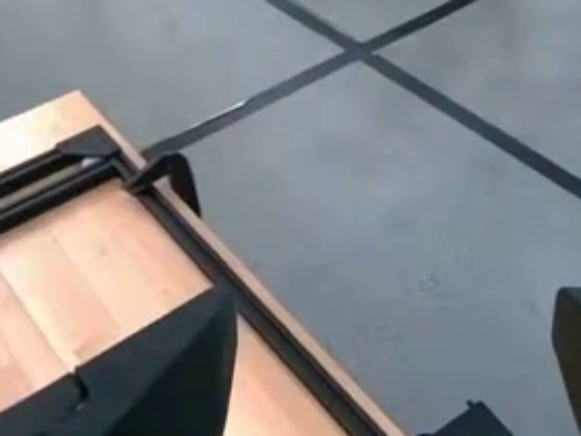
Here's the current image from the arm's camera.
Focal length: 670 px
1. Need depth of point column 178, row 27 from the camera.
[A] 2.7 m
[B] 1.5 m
A
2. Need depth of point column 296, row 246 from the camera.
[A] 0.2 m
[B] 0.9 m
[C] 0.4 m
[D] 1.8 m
D
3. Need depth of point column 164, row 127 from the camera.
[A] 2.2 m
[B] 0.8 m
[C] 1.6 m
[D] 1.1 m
A
